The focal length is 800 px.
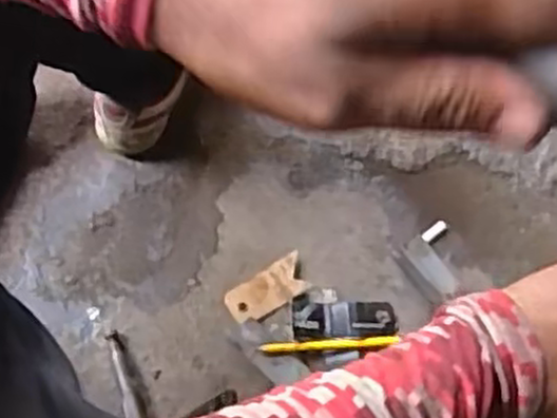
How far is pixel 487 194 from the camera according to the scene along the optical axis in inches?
36.89

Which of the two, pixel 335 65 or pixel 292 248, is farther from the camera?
pixel 292 248

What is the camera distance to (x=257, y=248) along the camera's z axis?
0.876 meters

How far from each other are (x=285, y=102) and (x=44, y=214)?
0.703 meters

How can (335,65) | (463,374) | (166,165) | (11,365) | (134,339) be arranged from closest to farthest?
(335,65) → (463,374) → (11,365) → (134,339) → (166,165)

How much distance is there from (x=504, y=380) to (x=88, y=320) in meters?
0.569

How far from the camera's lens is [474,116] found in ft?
0.782

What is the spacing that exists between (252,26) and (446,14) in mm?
53

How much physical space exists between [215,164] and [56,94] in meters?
0.212

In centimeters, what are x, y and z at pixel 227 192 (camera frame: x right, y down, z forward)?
(-5.8, -1.9, 90.2)

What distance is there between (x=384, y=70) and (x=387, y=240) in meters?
0.674

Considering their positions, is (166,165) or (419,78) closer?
(419,78)

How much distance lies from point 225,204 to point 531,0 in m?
0.687

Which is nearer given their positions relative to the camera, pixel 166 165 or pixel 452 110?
pixel 452 110

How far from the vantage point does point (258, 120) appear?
36.80 inches

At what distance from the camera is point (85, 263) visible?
34.05 inches

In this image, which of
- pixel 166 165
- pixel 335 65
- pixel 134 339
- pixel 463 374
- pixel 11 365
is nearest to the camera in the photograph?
pixel 335 65

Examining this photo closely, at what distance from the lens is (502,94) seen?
234mm

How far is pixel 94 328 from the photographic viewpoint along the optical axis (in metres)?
0.828

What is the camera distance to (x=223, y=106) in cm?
93.9

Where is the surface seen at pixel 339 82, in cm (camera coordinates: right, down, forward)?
(1.7, -3.5, 22.7)

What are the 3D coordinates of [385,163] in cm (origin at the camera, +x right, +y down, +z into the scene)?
(12.2, -5.3, 93.5)

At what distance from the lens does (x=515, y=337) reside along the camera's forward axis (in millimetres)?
348
